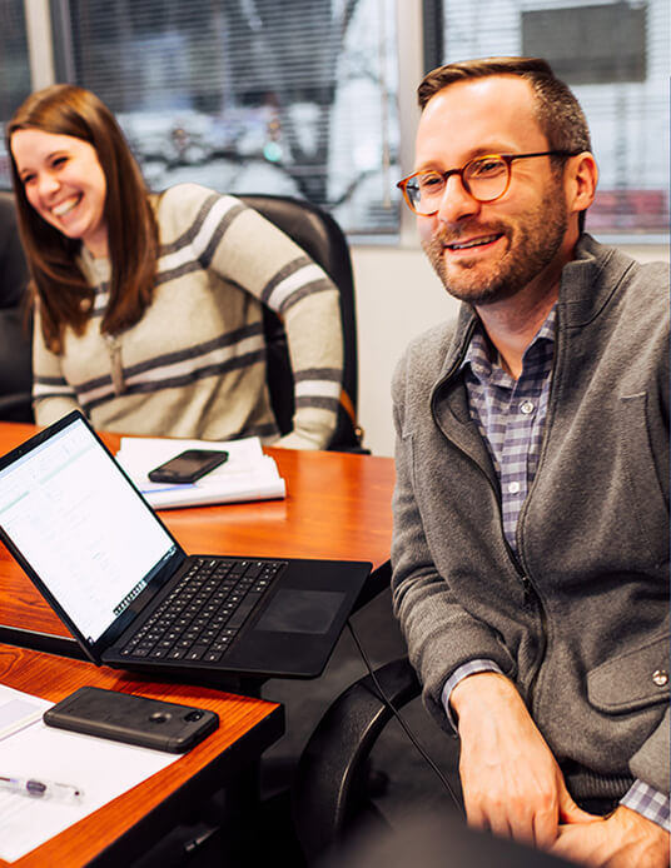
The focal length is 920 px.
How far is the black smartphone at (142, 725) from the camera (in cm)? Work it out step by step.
Edges: (55, 704), (208, 736)
Physical size across the line of sight ≈ 14.7 cm
Size in the image = √((208 − 55)² + (736 − 704)²) = 156 px
Depth = focal length × physical size ÷ size in the image = 920 × 14.7 ÷ 156 = 86.7 cm
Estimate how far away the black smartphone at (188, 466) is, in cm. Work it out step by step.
Edges: (148, 477), (228, 453)
Physical size across the line of sight ≈ 13.8 cm
Size in the image = √((228 − 148)² + (477 − 453)²) = 84 px
Depth = focal length × physical size ÷ size in the image = 920 × 13.8 ÷ 84 = 151.1 cm
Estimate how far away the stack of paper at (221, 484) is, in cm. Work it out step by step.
Edges: (126, 474), (280, 474)
Physical size across the line of sight ≈ 25.1 cm
Size in the image = 280 − 126 = 154 px
Depth = focal length × physical size ÷ size in the image = 920 × 25.1 ÷ 154 = 149.9 cm
